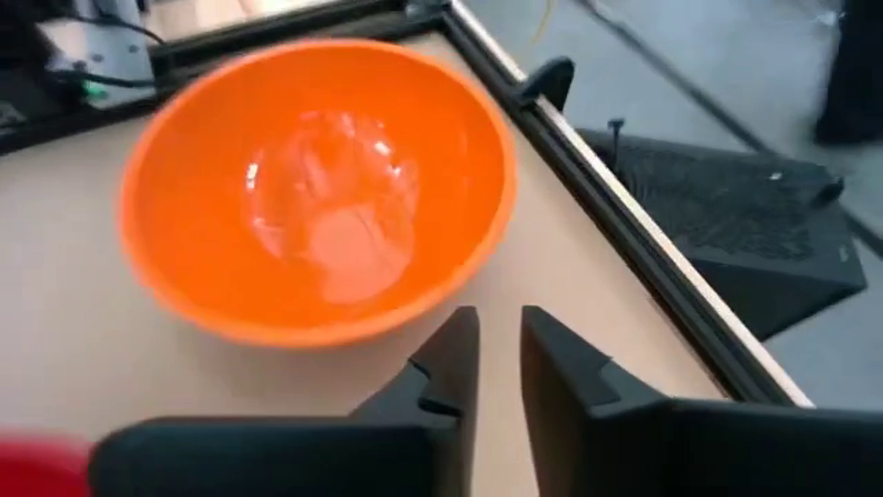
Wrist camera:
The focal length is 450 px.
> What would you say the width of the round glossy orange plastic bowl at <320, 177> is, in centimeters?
22.2 centimeters
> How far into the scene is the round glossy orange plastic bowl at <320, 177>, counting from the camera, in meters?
0.353 meters
